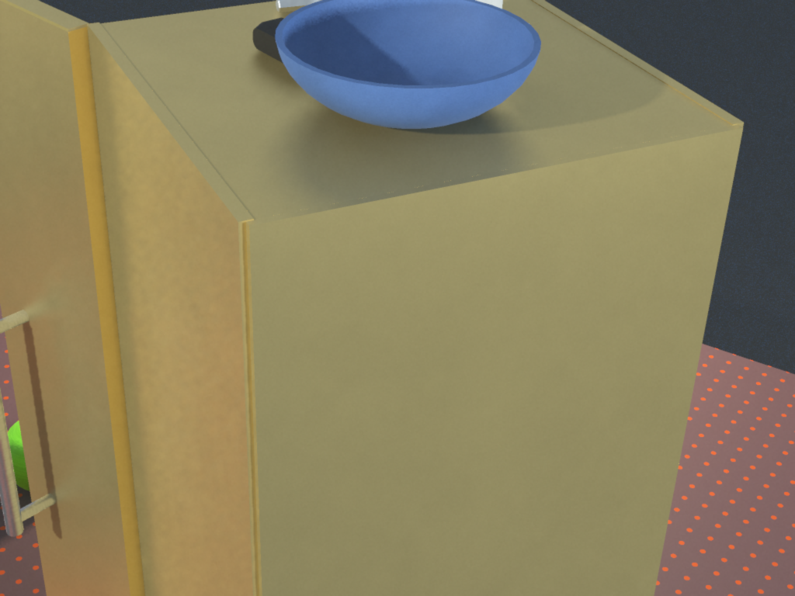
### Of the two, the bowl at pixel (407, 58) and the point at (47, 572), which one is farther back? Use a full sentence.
Of the bowl at pixel (407, 58) and the point at (47, 572), the more remote from the camera is the point at (47, 572).

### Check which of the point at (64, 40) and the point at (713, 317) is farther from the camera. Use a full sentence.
Seen from the camera, of the point at (64, 40) and the point at (713, 317) the further one is the point at (713, 317).

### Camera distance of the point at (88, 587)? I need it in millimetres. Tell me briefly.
The point at (88, 587) sits 882 millimetres from the camera.

